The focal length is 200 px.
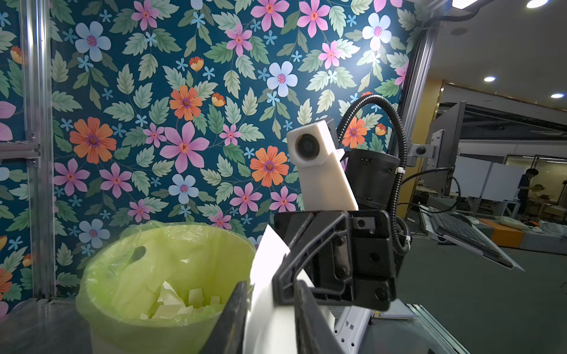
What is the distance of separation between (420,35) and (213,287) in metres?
0.865

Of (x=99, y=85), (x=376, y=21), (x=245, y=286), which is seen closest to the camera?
(x=245, y=286)

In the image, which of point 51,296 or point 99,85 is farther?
point 51,296

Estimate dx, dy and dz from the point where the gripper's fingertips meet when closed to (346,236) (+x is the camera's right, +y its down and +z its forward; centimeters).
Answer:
(5.7, -0.7, 6.2)

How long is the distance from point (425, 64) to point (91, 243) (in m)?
1.104

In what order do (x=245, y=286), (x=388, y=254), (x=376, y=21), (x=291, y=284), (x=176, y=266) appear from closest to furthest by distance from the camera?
(x=245, y=286)
(x=291, y=284)
(x=388, y=254)
(x=176, y=266)
(x=376, y=21)

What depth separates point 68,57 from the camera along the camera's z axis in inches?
19.82

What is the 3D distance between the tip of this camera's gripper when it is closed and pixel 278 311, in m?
0.030

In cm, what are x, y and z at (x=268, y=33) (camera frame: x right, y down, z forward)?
(-1.4, -37.1, 54.1)

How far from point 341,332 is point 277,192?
0.364 meters

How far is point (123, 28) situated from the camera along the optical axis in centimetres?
50.5

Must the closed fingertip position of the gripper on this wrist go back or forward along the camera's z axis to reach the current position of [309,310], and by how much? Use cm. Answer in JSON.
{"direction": "back", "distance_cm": 2.1}

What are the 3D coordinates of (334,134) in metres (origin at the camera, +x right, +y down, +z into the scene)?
(0.056, -0.038, 0.183)

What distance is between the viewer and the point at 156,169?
57.6 centimetres

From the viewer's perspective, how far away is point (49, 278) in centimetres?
57.9

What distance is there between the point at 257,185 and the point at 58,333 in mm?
597

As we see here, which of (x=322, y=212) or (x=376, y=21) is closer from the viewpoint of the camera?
(x=322, y=212)

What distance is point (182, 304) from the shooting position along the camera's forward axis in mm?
429

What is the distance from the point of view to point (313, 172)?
7.14 inches

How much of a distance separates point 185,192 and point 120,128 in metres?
0.236

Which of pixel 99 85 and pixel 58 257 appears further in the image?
pixel 58 257

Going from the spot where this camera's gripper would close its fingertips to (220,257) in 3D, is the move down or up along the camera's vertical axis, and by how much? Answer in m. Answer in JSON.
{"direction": "down", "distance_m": 0.121}

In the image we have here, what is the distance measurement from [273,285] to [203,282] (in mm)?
431

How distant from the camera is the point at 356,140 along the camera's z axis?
625 millimetres

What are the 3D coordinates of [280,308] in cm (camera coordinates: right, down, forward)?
(0.4, 7.2, 11.7)

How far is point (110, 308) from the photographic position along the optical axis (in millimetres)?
234

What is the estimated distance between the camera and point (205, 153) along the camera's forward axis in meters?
0.583
